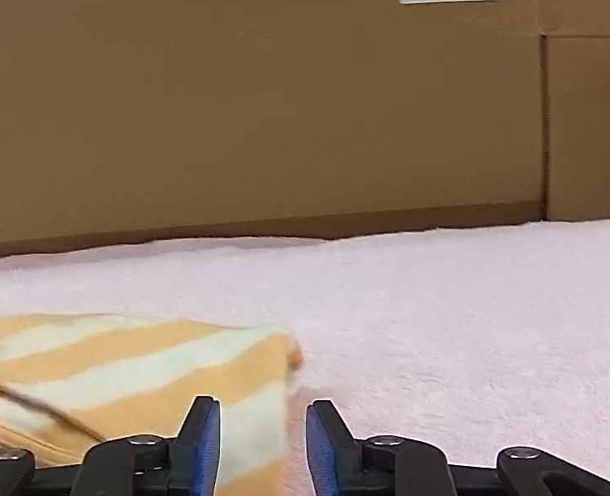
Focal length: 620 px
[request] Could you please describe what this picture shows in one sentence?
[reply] An orange-and-cream striped cloth lies on a pale pink, fluffy surface in front of a cardboard box, with the two fingers of a gripper at the bottom edge.
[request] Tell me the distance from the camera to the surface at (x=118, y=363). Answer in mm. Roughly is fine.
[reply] 219
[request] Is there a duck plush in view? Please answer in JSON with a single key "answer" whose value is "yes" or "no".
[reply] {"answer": "no"}
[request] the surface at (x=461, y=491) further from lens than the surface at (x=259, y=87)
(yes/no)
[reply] No.
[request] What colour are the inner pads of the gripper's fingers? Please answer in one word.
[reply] Blue
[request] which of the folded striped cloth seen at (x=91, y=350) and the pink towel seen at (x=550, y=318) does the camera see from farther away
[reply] pink towel
